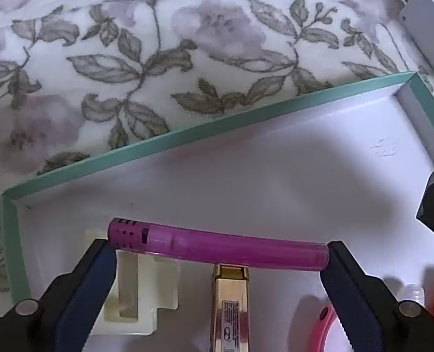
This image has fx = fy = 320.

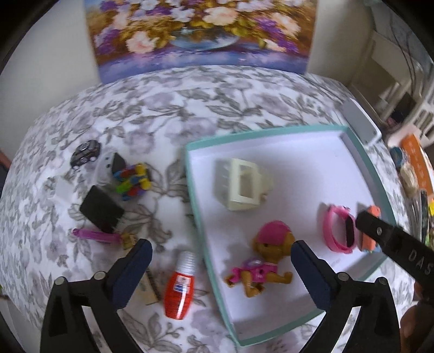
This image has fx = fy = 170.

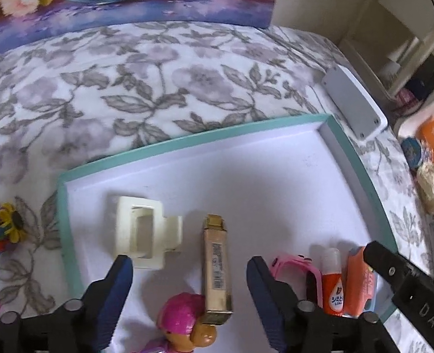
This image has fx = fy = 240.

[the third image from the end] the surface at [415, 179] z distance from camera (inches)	7.8
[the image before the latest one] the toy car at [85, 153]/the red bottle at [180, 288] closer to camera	red bottle
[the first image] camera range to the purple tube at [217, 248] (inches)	4.1
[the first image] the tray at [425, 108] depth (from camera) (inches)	7.9
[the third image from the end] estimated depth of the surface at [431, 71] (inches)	9.5
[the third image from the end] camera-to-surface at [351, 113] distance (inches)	8.3
